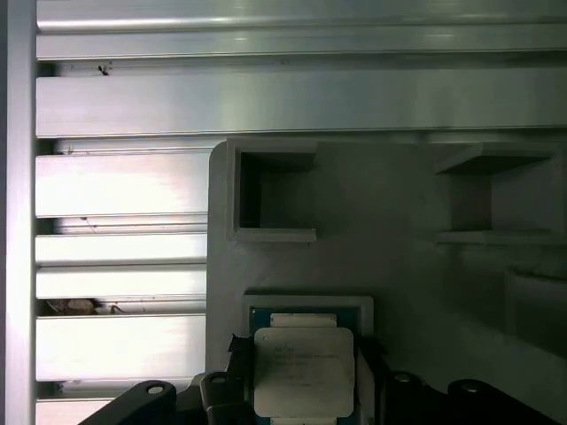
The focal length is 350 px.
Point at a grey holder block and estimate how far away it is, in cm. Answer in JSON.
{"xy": [267, 167], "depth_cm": 15.6}
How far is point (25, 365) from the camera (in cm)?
16.8
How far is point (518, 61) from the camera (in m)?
0.176
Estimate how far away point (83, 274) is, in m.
0.171
